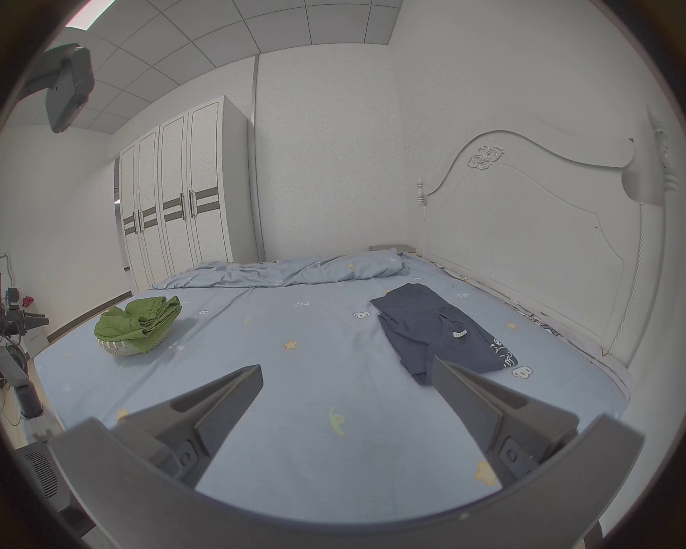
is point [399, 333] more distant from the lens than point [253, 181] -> no
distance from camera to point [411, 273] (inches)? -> approximately 36.6 inches
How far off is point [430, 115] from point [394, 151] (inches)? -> approximately 29.7 inches
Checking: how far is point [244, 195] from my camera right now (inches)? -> approximately 63.4 inches
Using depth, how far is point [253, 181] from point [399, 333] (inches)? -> approximately 78.6 inches
